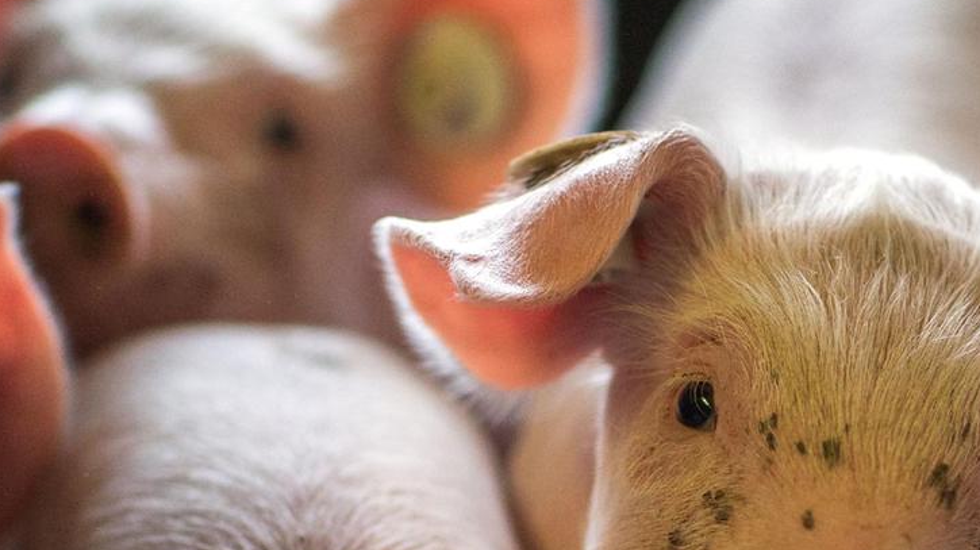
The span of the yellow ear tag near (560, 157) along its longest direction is 27 mm.
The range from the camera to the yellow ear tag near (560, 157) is 538 mm.
